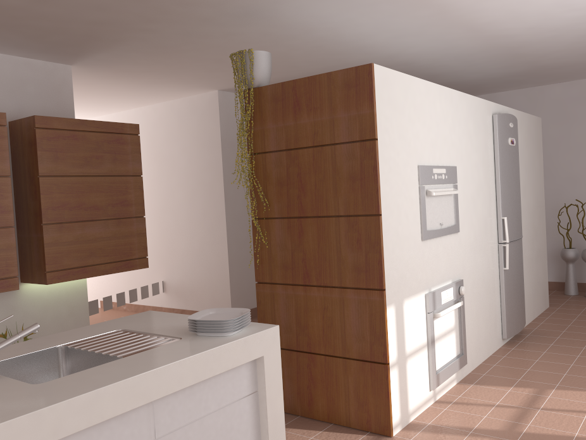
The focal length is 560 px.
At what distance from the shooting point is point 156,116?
6549 millimetres

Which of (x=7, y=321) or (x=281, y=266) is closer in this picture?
(x=281, y=266)

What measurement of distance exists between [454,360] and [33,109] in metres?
3.60

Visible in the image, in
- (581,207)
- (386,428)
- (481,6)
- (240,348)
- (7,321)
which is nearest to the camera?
(240,348)

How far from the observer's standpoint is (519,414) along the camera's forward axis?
3.22m

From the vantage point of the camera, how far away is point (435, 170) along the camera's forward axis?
11.7ft

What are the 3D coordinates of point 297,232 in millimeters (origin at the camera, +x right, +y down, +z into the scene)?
(24, 71, 3304)

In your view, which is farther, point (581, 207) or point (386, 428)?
point (581, 207)

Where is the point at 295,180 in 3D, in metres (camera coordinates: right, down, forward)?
(0.01, -0.23, 3.29)

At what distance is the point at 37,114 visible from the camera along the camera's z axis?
4.34 m

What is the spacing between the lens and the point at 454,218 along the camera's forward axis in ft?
12.5

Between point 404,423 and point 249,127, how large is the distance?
195cm

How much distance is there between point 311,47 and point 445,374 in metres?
2.65

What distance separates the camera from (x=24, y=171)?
408 cm

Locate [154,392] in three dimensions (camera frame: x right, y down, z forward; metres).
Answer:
(-0.44, 0.55, 1.80)

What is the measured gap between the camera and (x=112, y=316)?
22.3 feet

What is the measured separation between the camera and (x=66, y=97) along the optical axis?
4.55 meters

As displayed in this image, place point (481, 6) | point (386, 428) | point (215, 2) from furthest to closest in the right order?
point (481, 6) > point (215, 2) > point (386, 428)

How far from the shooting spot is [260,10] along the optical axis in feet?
11.5

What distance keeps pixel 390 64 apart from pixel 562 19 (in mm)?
1538

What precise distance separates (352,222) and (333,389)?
3.19 ft

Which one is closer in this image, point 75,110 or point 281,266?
point 281,266

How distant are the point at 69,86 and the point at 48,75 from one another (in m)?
0.18
